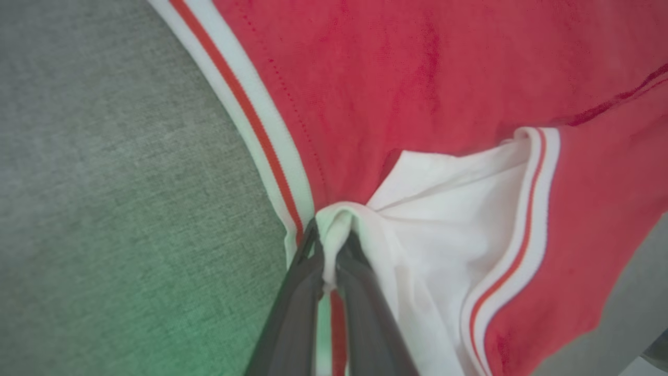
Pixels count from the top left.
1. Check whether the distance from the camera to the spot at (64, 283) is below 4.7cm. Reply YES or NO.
NO
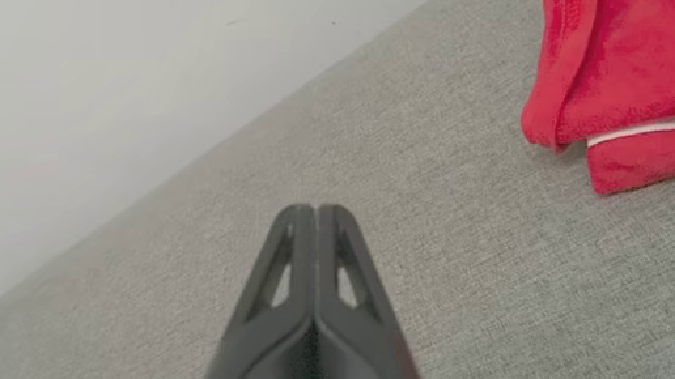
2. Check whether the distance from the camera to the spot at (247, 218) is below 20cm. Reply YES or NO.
NO
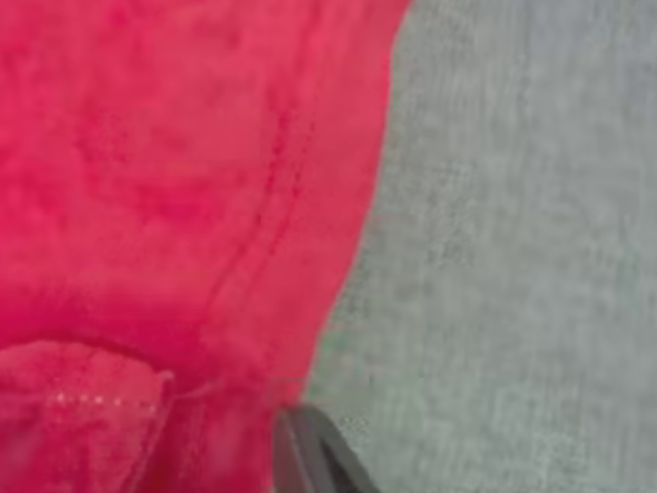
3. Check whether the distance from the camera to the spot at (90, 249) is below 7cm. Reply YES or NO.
NO
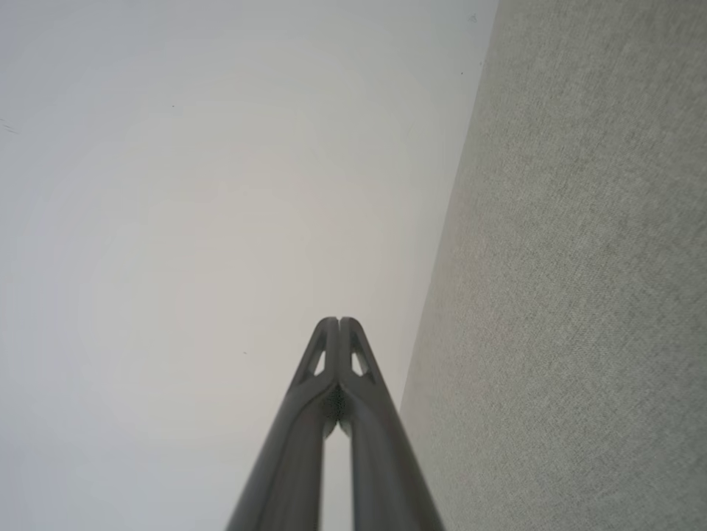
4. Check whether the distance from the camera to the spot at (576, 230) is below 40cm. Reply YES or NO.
YES
